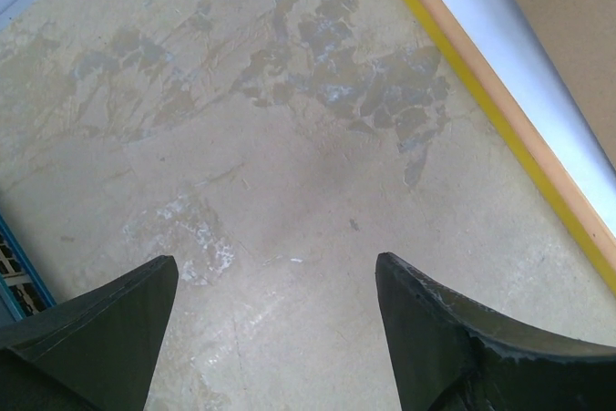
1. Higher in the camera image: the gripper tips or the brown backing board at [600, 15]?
The brown backing board at [600, 15].
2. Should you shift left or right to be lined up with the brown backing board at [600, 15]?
Right.
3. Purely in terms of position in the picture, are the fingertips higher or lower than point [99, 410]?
Higher.
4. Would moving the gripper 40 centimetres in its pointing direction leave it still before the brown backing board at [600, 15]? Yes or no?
No.
